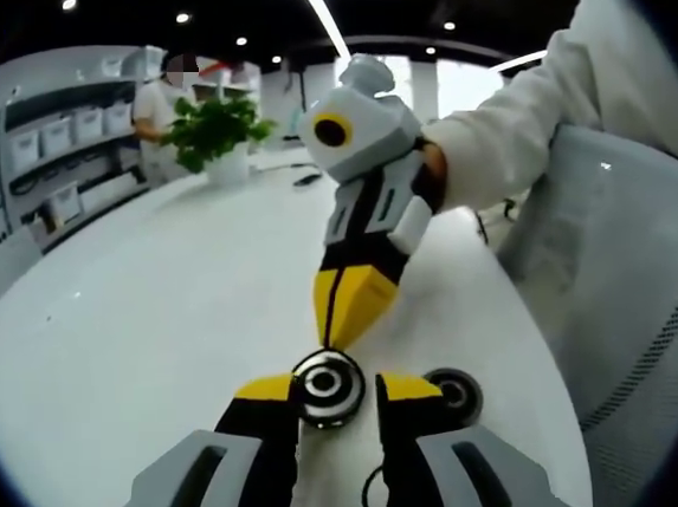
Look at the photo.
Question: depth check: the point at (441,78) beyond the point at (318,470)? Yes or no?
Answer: Yes

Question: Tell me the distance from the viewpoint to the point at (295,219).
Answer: 39.1cm

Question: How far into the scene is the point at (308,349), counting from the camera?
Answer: 16.8cm

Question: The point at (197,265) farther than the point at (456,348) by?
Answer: 12.2cm

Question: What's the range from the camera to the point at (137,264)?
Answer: 29.2cm

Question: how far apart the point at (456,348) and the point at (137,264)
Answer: 41.6cm

